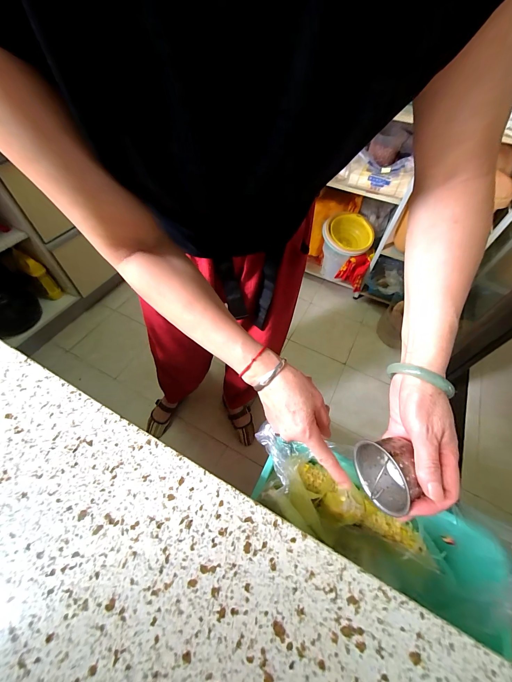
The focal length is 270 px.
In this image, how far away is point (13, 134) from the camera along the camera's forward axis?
0.605ft

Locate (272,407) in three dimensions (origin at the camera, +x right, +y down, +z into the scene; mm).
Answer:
(20, 80, 316)

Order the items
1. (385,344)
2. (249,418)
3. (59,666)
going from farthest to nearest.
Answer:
(385,344) > (249,418) > (59,666)

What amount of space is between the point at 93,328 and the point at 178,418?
67.7 centimetres

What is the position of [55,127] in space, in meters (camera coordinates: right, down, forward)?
(-0.140, -0.149, 0.185)

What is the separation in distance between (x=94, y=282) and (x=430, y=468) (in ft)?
4.98

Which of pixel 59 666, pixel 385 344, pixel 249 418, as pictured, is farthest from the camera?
pixel 385 344

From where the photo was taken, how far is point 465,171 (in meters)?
0.26

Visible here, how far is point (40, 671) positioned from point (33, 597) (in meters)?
0.05

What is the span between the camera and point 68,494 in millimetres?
276

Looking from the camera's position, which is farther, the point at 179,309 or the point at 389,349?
the point at 389,349

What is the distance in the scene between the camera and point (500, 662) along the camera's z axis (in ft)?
0.72

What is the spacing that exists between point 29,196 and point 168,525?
128.4cm

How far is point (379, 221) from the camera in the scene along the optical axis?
1376 mm

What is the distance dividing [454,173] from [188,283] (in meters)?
0.29

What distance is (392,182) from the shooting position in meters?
1.06

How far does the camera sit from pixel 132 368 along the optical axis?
1.29 meters

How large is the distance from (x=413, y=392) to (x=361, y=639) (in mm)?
217

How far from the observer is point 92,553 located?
250mm

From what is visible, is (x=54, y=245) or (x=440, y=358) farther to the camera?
(x=54, y=245)

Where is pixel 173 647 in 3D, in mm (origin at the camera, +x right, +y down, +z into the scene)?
(-68, 252, 218)

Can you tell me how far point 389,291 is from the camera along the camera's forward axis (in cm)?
133.3

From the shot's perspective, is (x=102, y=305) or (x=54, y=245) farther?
(x=102, y=305)
